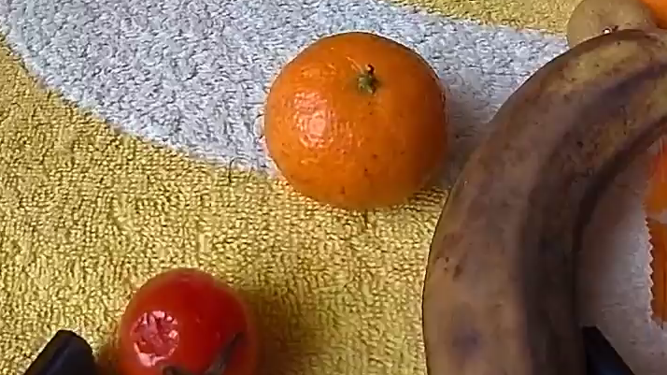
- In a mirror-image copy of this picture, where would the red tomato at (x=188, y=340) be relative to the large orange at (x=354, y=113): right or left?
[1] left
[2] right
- 2
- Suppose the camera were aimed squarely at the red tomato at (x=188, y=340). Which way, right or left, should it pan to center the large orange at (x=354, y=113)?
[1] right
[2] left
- 1
